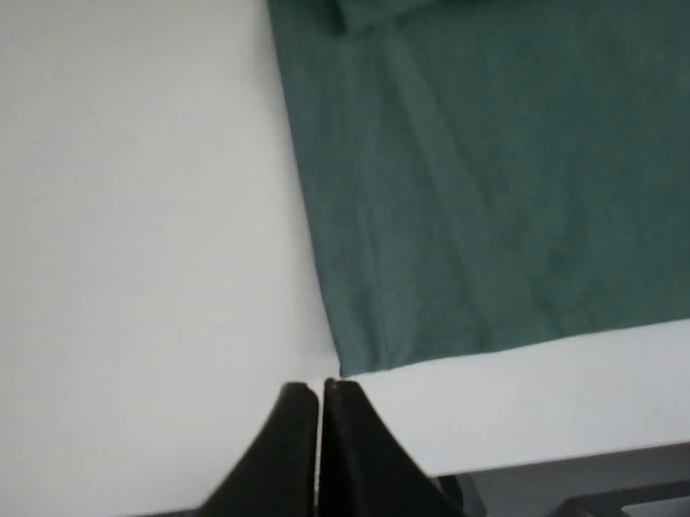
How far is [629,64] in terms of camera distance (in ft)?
0.684

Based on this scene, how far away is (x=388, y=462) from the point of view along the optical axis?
8.7cm

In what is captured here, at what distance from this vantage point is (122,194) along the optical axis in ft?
0.725

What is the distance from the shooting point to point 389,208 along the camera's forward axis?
0.221 metres

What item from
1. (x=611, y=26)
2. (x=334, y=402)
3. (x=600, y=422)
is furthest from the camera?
(x=600, y=422)

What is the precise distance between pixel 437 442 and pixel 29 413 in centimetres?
15.6

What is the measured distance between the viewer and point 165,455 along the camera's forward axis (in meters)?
0.248

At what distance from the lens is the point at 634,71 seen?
209 millimetres

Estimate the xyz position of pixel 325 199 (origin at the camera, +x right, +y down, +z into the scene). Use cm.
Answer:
(-0.7, -2.0, 22.0)

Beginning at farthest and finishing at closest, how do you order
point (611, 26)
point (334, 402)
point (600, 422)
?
point (600, 422) → point (611, 26) → point (334, 402)

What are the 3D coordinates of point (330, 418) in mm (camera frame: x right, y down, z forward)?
(-2, 25, 99)

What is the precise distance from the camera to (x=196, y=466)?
0.249 meters

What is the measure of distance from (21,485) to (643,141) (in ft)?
0.855

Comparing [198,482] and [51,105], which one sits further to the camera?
[198,482]

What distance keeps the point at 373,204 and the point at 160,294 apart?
0.271ft

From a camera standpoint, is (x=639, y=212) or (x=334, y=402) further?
(x=639, y=212)

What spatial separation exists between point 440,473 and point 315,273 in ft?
0.299

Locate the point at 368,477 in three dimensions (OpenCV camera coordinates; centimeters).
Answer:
(0.3, 2.8, 8.2)

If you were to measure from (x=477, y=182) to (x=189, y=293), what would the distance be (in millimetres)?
107

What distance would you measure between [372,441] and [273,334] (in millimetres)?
145

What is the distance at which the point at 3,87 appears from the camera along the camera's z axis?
21.2 cm

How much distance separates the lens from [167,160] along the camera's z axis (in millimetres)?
218
